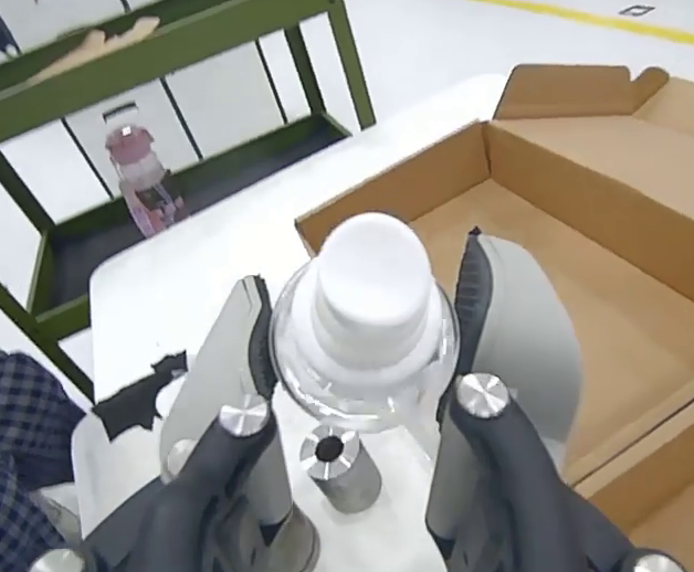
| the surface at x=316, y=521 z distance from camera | 0.34 m |
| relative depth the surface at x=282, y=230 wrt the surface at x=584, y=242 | 0.17 m |
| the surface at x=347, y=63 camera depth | 0.79 m |
